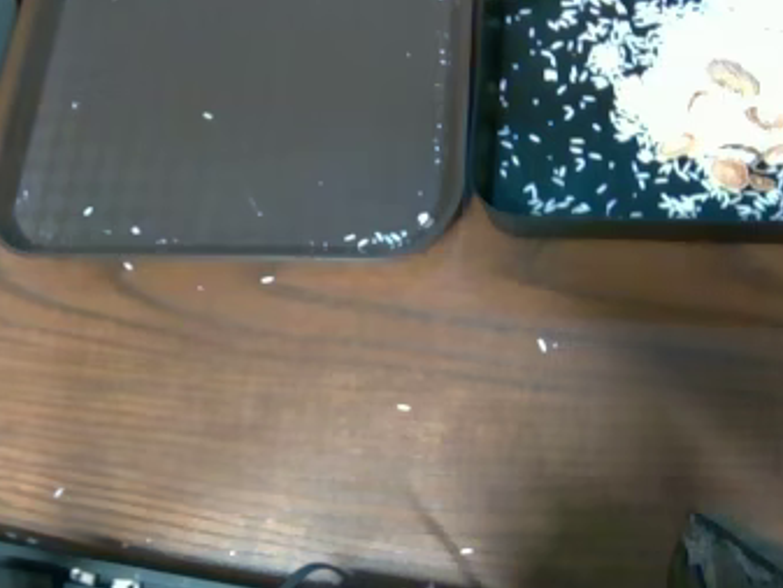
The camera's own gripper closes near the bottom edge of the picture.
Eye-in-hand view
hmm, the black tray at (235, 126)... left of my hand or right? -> For the black tray at (235, 126), it's left.
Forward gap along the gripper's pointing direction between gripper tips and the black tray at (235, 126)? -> 38.5cm along the approach axis.
